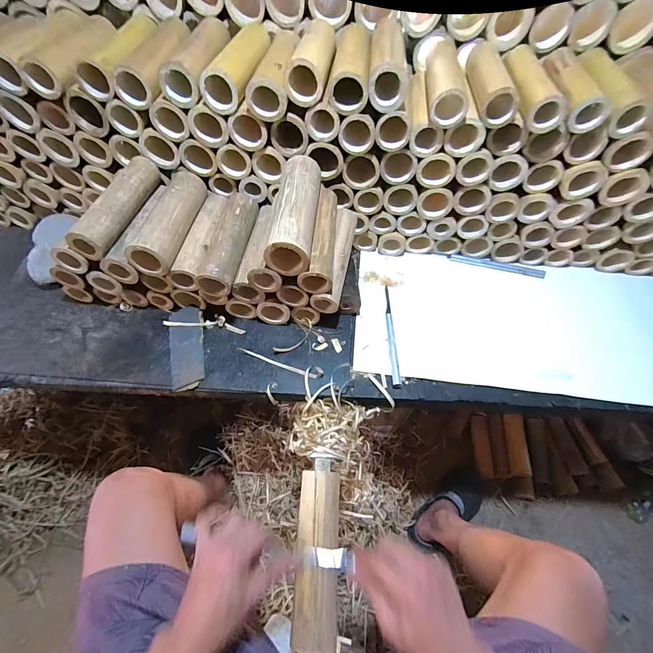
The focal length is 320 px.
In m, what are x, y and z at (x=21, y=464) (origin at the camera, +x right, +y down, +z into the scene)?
(-0.752, 0.341, 0.790)

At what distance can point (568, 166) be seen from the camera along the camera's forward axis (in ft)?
1.575

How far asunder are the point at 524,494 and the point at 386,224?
883mm

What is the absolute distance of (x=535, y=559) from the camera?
46.1 cm

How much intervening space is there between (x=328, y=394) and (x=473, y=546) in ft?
1.441

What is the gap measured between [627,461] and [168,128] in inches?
54.38

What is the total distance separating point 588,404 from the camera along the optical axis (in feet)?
1.557

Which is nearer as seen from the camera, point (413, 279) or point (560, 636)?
point (560, 636)

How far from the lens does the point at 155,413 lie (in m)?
0.981

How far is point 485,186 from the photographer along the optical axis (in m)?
0.510

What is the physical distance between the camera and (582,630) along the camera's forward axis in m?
0.388

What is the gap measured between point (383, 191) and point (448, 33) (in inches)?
9.94

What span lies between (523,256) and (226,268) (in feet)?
1.799

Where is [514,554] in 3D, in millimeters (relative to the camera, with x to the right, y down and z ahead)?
(293, 356, 500)

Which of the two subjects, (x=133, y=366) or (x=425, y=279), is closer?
(x=133, y=366)

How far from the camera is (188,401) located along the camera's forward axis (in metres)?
1.017

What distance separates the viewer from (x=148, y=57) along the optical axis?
1.429 feet

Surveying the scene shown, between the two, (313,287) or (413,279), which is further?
(413,279)

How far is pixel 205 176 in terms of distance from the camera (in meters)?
0.529

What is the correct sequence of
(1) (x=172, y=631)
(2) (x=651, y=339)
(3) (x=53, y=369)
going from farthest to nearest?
1. (2) (x=651, y=339)
2. (3) (x=53, y=369)
3. (1) (x=172, y=631)

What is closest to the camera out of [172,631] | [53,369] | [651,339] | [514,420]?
[172,631]

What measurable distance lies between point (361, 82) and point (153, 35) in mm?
333

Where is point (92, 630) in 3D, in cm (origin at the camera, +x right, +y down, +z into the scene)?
(-26.6, 34.6, 36.5)
